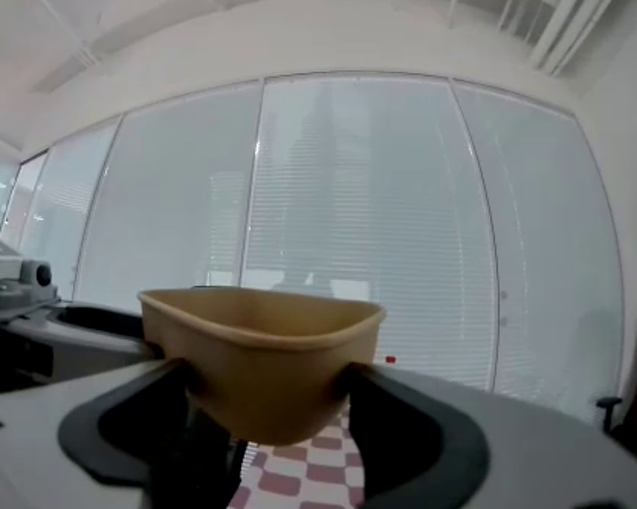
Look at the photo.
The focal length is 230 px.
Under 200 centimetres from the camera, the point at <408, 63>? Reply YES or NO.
YES
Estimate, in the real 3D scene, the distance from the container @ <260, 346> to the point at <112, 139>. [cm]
Straight line: 190.1 centimetres.
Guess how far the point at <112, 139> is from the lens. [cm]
Looks like 109.0 centimetres.
